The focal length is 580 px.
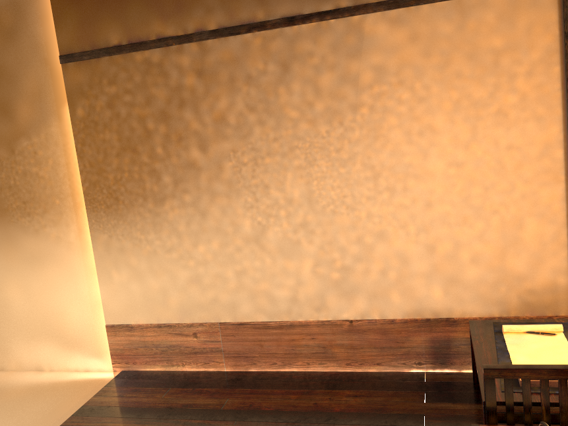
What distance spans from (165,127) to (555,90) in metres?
2.13

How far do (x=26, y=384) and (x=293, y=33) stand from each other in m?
2.87

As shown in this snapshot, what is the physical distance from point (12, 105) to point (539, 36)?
3142mm

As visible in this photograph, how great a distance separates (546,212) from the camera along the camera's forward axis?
10.0 ft

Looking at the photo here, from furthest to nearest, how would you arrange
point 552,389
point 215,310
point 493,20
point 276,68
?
point 215,310
point 276,68
point 493,20
point 552,389

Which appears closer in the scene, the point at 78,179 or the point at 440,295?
the point at 440,295

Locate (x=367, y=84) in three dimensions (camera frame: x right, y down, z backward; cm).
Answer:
(45, -69, -315)

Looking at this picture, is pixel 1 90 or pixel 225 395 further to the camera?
pixel 1 90

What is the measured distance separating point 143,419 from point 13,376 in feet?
4.66

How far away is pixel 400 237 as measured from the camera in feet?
10.7

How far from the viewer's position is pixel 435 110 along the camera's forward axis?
309 cm

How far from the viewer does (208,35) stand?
3290 millimetres

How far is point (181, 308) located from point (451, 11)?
7.60ft

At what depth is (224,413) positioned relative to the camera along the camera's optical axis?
10.3 feet

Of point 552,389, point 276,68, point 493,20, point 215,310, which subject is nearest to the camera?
point 552,389

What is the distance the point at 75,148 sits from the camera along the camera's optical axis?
3.64 m

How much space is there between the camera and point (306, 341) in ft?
11.5

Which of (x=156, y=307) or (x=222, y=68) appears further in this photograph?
(x=156, y=307)

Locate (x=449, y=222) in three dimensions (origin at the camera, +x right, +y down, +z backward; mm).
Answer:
(894, 52, -3183)

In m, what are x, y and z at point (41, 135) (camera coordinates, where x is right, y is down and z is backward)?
(-1.57, -0.50, -3.75)

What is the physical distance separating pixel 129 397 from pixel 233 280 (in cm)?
92

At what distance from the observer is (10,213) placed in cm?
391

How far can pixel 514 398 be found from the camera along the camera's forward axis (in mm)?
2313
